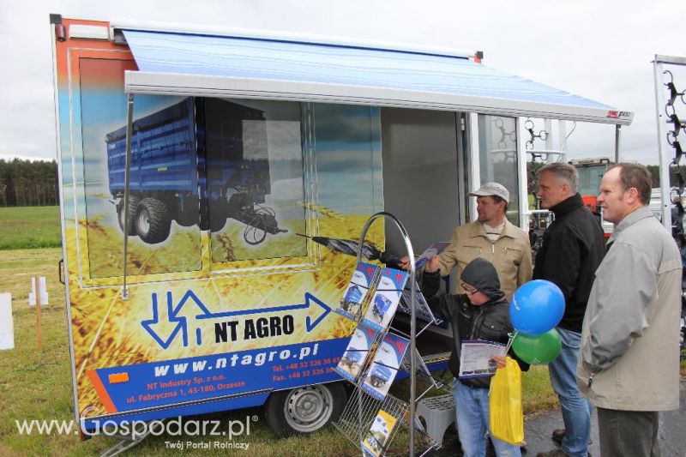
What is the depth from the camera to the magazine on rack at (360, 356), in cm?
334.6
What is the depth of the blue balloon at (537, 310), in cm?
274.8
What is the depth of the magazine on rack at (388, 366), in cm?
315.0
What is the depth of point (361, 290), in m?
3.395
